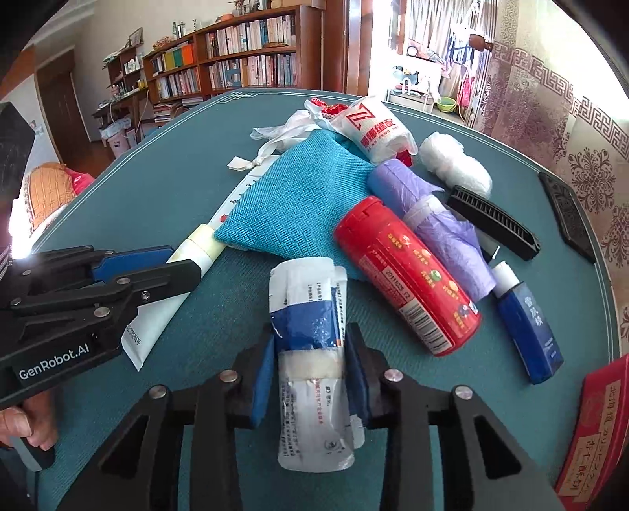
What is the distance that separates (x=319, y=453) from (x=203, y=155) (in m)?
0.303

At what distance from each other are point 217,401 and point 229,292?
0.088 meters

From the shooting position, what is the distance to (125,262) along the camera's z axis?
4.61 inches

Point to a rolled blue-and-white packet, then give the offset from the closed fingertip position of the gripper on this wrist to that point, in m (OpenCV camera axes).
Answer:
[311, 334], offset (-0.001, -0.008, -0.028)

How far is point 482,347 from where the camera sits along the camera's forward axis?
11.6 centimetres

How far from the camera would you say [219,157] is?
24.1cm

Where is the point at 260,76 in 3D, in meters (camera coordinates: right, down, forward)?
(-0.298, -1.161, 1.089)

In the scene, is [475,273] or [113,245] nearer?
[475,273]

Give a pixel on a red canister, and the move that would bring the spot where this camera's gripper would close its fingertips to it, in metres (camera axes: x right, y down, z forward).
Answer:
(409, 275), offset (0.045, -0.033, -0.022)

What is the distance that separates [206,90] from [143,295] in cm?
185.8

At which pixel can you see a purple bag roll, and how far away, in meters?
(429,220), 0.131 meters

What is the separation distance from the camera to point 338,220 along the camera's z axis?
5.46 inches

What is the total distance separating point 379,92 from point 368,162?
2947 millimetres

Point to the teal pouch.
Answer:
(291, 197)

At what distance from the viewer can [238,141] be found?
0.856ft

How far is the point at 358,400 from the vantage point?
7.9cm

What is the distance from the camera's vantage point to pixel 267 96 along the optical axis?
37.3 centimetres

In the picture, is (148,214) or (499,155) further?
(499,155)

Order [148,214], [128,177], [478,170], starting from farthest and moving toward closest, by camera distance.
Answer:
[128,177] → [148,214] → [478,170]

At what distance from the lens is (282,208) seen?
0.139 meters

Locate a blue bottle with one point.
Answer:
(527, 326)

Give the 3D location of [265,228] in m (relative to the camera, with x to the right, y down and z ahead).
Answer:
(-0.026, -0.024, 0.138)
